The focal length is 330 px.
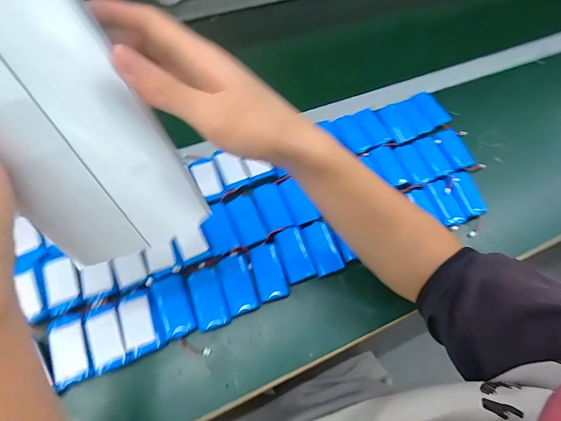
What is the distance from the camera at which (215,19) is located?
616 millimetres

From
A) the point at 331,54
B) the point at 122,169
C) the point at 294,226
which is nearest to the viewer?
the point at 122,169

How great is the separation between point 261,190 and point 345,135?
160 mm

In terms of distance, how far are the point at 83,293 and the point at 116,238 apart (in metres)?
0.188

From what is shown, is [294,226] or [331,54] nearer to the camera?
[294,226]

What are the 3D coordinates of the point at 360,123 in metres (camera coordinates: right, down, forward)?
(0.123, -0.133, 0.503)

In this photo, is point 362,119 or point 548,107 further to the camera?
point 548,107

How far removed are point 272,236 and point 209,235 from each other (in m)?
0.079

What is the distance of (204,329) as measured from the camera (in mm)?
370

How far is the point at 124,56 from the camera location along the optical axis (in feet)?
0.579

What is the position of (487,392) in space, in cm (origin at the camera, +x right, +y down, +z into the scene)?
(15.9, 14.0, 25.2)

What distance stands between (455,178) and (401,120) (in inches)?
4.90

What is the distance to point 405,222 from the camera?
1.023 feet

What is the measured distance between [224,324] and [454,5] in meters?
1.093

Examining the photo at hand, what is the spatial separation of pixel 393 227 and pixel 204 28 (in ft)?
1.769

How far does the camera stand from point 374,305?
1.335ft

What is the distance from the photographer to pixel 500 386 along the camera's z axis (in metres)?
0.244

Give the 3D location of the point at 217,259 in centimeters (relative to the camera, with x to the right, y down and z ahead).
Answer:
(-7.8, 6.1, 40.3)

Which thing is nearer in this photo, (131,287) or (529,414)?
(529,414)

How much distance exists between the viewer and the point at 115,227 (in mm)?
226

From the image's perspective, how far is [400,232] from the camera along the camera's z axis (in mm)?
312

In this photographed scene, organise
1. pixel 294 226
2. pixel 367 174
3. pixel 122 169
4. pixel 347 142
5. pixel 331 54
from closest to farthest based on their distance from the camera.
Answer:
1. pixel 122 169
2. pixel 367 174
3. pixel 294 226
4. pixel 347 142
5. pixel 331 54

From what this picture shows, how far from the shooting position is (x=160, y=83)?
0.605ft
